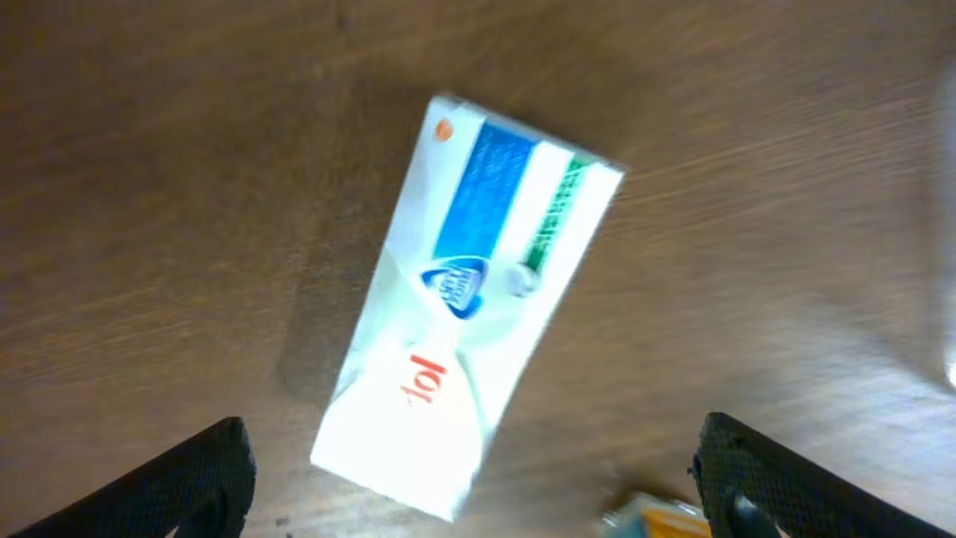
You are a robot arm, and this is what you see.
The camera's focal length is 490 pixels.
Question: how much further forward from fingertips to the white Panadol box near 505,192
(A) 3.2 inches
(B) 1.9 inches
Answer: B

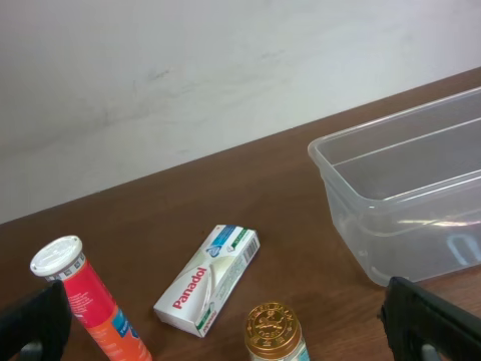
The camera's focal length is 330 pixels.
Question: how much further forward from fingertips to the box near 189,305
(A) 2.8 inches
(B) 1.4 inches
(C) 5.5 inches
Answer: C

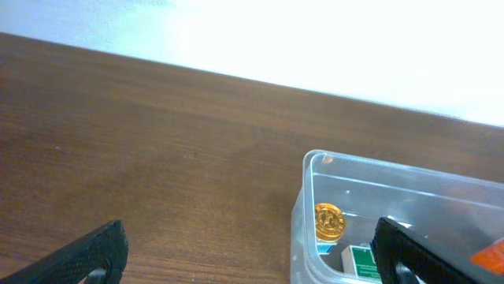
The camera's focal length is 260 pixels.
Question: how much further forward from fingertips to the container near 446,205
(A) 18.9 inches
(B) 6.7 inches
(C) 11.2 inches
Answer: B

